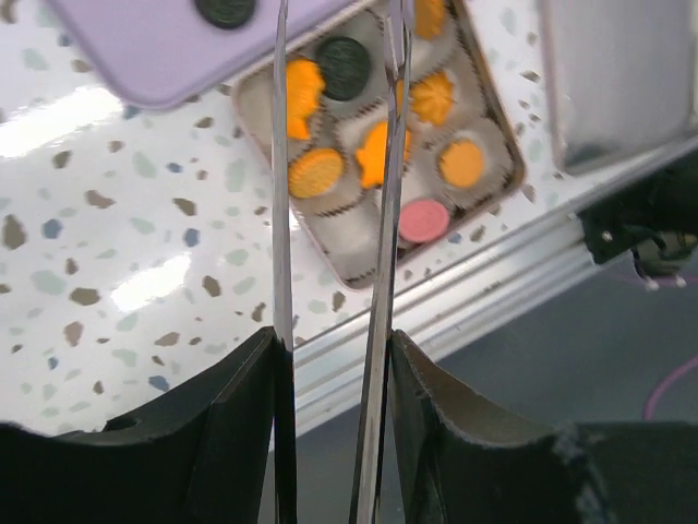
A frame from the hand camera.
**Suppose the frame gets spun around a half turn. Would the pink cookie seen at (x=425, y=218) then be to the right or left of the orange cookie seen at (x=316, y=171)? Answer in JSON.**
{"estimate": "left"}

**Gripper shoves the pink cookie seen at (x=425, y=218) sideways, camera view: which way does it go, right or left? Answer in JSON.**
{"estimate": "right"}

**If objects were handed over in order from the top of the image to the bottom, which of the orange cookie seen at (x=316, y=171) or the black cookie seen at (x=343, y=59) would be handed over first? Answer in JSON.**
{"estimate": "the black cookie"}

